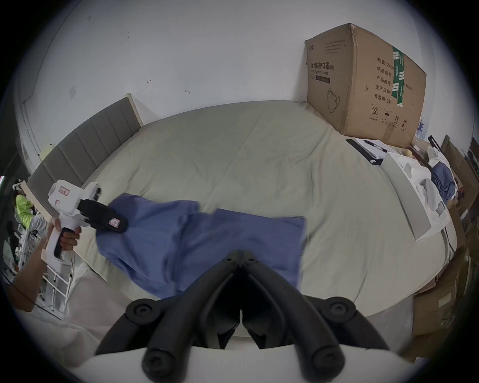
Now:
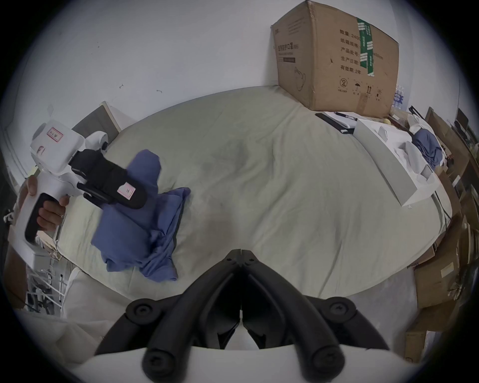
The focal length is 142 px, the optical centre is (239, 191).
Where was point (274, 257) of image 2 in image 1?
[312, 283]
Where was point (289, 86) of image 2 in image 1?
[320, 106]
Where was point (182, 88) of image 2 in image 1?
[211, 92]
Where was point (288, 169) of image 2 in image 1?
[326, 198]
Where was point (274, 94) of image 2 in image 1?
[304, 111]
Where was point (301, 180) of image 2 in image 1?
[338, 210]
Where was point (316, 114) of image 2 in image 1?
[347, 140]
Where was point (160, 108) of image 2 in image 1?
[186, 108]
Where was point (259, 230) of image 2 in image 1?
[301, 257]
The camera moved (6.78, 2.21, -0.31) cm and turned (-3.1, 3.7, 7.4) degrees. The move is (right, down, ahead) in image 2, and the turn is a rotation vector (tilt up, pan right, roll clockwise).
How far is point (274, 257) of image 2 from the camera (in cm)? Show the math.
Same point in image 1: (312, 283)
Lens distortion: too large to triangulate
Depth: about 19.0 cm
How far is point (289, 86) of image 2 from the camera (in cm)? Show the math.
Same point in image 1: (320, 106)
Lens distortion: too large to triangulate
Depth: about 64.9 cm
